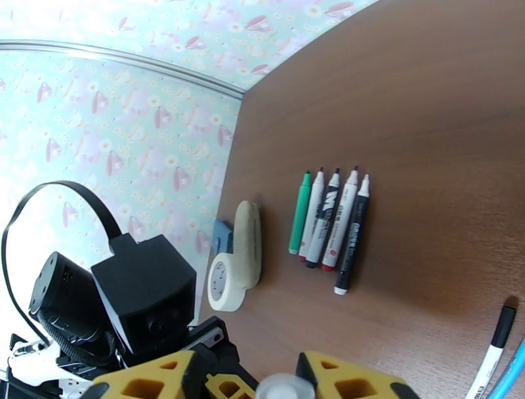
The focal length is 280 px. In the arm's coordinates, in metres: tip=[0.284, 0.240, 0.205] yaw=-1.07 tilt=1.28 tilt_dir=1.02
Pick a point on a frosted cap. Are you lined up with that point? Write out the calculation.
Frosted cap: pixel (279, 385)
Spot straight below the gripper: (448, 331)
Gap right in the image ≈ 0.020 m (measured in the arm's xy plane; from this camera angle, the point appears left of the landing spot)
Gap up in the image ≈ -0.009 m
Image right, in the arm's axes = (cos(yaw), sin(yaw)) = (cos(-1.07), sin(-1.07)) = (0.480, -0.877)
Image up, in the arm's axes = (-sin(yaw), cos(yaw)) = (0.877, 0.480)
Move = gap right · image right + gap up · image up = 0.020 · (0.480, -0.877) + (-0.009) · (0.877, 0.480) = (0.002, -0.022) m
New position = tip + move = (0.284, 0.240) + (0.002, -0.022) = (0.286, 0.218) m
Distance to move = √(0.002² + (-0.022)²) = 0.022 m
Lined up (within 0.02 m)? 0.022 ≥ 0.02, so no
